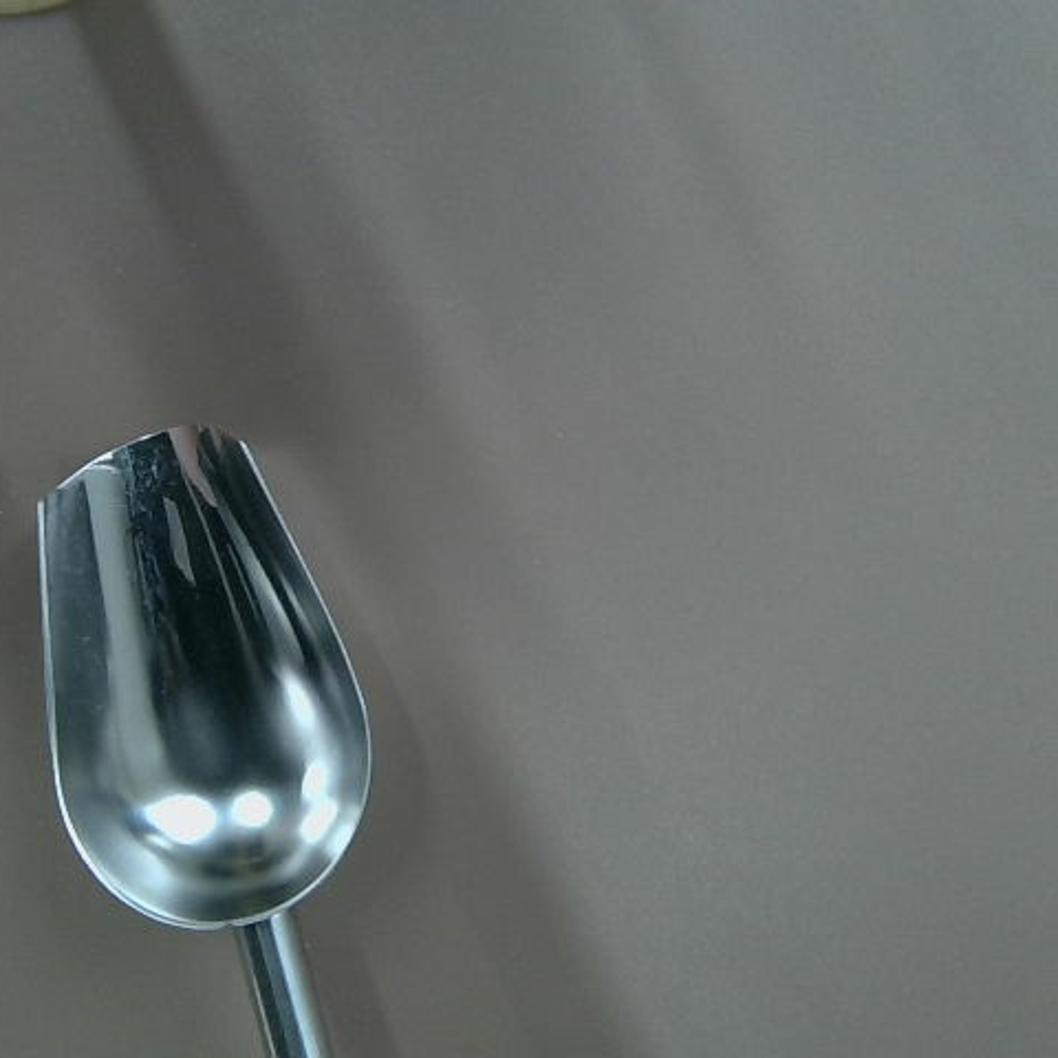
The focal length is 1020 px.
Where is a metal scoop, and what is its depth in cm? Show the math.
Location: (206, 710)
Edge pixels: (56, 766), (366, 726)
Size in the image = sqrt((366 - 56)**2 + (766 - 726)**2) = 313 px
Physical size ~ 9.5 cm
Depth = focal length * physical size / size in the image = 1020 * 9.5 / 313 = 31.0 cm
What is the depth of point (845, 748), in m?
0.305
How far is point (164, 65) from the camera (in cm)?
31.2
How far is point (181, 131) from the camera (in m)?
0.313
